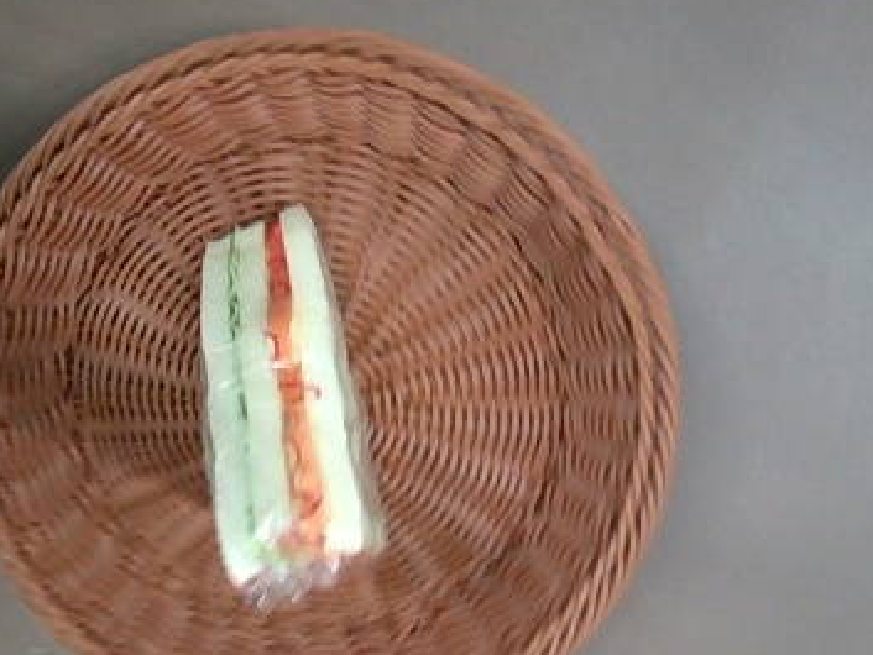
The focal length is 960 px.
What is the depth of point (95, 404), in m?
0.43
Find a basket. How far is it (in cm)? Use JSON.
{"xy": [530, 238], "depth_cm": 38.3}
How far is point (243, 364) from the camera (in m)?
0.35
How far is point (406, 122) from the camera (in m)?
0.36
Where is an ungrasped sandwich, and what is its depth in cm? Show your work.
Position in the image: (283, 414)
Endpoints: (206, 415), (351, 387)
Span in pixels = √((351 - 206)² + (415 - 387)²) = 148 px
Physical span ≈ 5.3 cm
Distance = focal length · physical span / span in pixels = 960 · 5.3 / 148 = 34.4 cm
